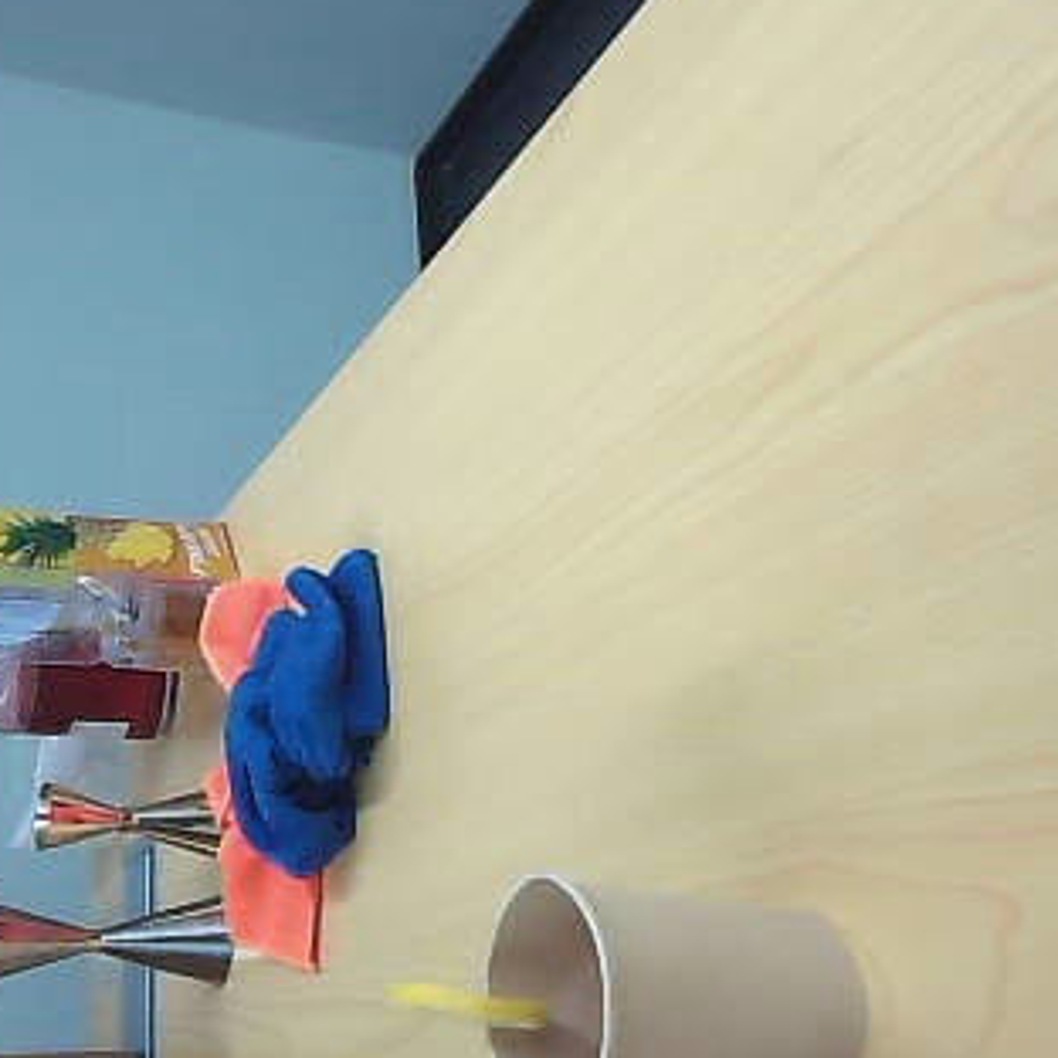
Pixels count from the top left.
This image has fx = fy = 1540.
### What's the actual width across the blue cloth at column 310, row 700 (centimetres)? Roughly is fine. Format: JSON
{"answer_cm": 9}

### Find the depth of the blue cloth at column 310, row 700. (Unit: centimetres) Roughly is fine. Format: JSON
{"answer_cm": 79}

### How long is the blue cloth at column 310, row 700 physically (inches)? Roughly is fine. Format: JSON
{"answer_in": 7}

